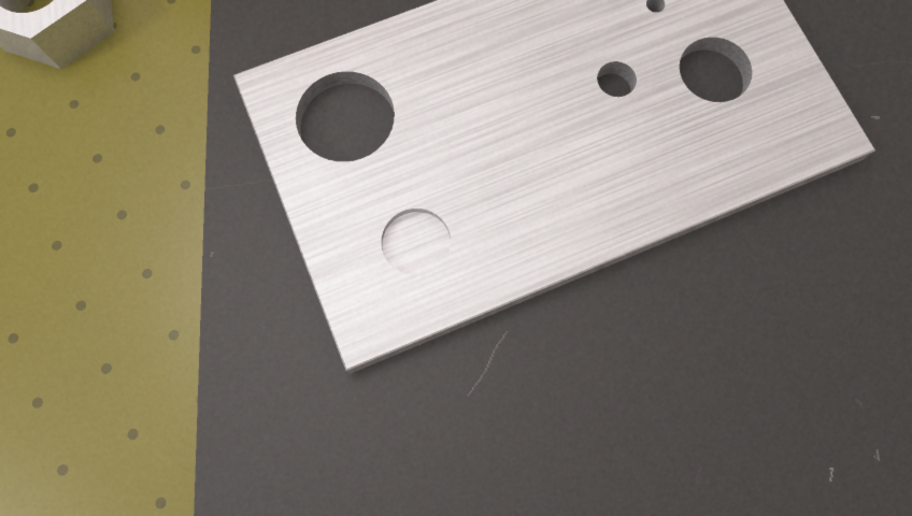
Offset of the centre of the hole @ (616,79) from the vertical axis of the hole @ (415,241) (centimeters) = 8.8
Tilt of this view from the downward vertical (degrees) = 15
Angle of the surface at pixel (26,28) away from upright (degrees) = 90
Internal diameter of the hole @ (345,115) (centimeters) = 3.3
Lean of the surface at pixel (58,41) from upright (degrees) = 0
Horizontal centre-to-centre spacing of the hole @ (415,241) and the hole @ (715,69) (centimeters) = 11.8
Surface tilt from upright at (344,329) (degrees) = 90
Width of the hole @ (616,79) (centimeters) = 1.3
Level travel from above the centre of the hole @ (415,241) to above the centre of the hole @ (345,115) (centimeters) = 5.0
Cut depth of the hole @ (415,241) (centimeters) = 0.4
